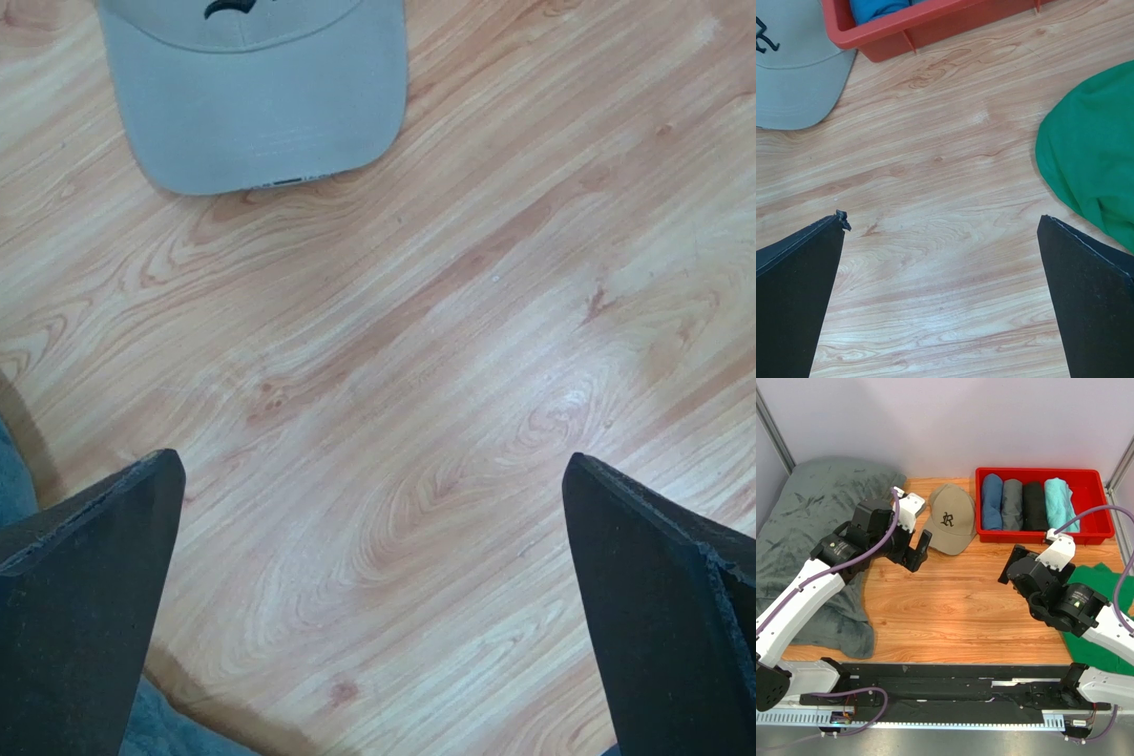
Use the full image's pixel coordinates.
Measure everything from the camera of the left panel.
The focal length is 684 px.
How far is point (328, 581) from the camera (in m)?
0.39
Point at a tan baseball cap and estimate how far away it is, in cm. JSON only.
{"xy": [255, 87], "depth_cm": 36.4}
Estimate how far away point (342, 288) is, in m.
0.40
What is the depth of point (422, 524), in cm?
38.8
